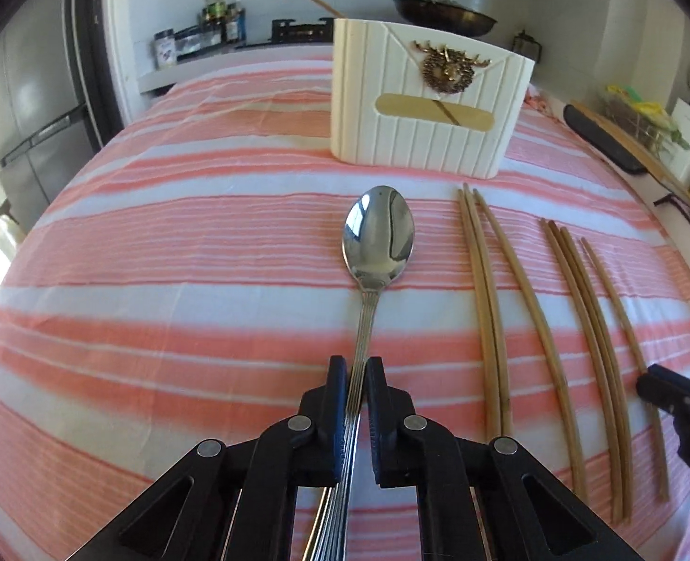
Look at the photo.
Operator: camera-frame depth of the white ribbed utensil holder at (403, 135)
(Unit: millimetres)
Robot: about 208 millimetres
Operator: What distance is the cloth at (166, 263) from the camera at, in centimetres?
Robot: about 15.9 centimetres
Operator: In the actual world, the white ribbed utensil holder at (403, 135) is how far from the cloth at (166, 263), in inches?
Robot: about 7.6 inches
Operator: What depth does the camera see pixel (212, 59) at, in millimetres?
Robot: about 475 millimetres
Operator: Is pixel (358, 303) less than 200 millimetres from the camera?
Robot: yes
